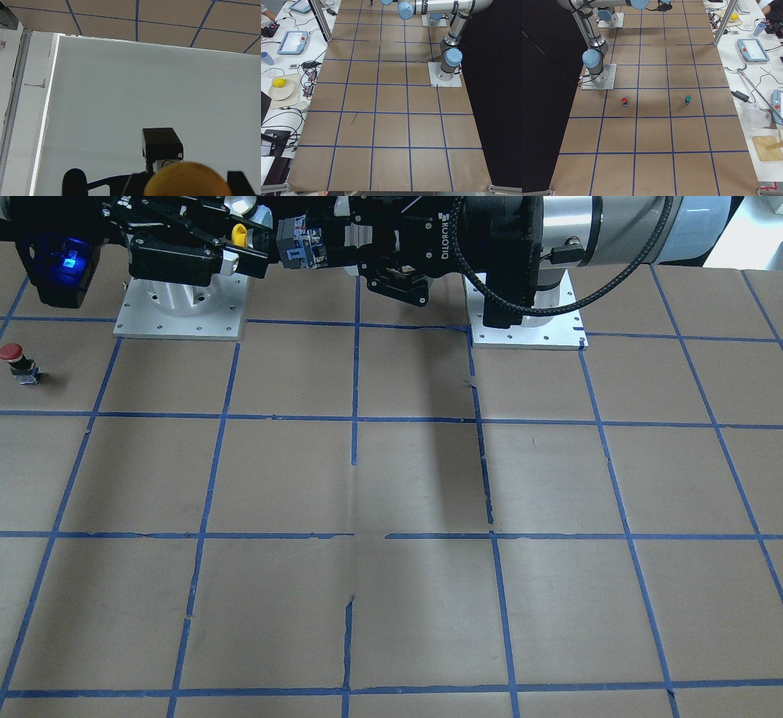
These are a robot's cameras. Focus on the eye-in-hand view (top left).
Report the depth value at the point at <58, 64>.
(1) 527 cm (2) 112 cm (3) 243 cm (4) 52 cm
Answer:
3
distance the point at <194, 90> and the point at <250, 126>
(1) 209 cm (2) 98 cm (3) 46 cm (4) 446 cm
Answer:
3
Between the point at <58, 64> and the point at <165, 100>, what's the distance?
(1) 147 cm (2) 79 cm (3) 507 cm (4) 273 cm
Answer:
2
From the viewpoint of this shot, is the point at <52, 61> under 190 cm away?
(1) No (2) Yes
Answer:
1
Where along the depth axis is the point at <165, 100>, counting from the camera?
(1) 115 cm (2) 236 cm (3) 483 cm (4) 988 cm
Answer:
2
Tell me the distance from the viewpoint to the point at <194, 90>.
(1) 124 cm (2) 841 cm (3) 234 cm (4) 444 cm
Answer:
3
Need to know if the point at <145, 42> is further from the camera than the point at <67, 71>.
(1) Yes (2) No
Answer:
2
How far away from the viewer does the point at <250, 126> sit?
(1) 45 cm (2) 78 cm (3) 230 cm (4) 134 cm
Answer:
3
